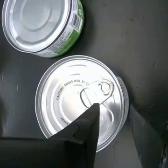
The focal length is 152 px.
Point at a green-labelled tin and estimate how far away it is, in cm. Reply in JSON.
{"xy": [44, 25], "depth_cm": 14.1}
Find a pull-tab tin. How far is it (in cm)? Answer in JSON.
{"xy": [81, 101], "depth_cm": 14.0}
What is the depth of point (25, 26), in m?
0.148
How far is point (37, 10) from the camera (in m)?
0.144
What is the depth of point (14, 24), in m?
0.152
